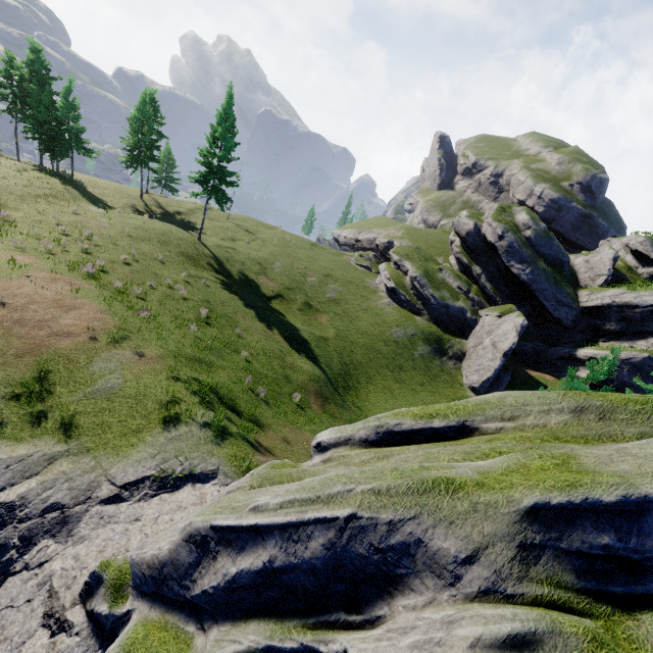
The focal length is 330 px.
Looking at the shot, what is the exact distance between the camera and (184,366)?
1535 centimetres

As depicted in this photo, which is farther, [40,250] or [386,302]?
[386,302]

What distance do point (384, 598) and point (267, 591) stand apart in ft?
5.95

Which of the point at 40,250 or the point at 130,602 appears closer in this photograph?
the point at 130,602

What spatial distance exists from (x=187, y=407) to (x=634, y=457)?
12.5 m

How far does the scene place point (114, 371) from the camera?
1316 centimetres

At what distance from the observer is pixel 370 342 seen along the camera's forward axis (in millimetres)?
35219

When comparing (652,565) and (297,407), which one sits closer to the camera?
(652,565)

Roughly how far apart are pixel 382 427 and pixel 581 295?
133 feet

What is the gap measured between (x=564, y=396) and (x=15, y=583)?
514 inches

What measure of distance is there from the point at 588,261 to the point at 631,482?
45486 mm

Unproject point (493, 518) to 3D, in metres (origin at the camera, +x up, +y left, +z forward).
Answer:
(-2.24, -1.94, 3.81)

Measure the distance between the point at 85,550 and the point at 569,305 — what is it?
42966 mm

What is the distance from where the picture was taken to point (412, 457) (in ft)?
18.0

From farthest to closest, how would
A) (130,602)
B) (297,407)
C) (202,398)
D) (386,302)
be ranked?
(386,302) → (297,407) → (202,398) → (130,602)

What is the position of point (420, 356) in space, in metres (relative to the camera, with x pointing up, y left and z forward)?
(-3.32, -10.41, 36.00)

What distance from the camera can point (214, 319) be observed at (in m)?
23.8

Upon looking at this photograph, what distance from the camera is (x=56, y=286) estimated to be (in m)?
17.1

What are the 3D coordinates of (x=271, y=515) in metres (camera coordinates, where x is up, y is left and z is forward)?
(-2.88, 0.83, 4.96)

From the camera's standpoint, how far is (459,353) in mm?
37969

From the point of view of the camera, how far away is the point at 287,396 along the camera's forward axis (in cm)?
2097

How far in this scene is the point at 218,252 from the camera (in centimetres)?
3662

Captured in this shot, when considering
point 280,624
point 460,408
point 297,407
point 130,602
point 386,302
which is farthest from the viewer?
point 386,302
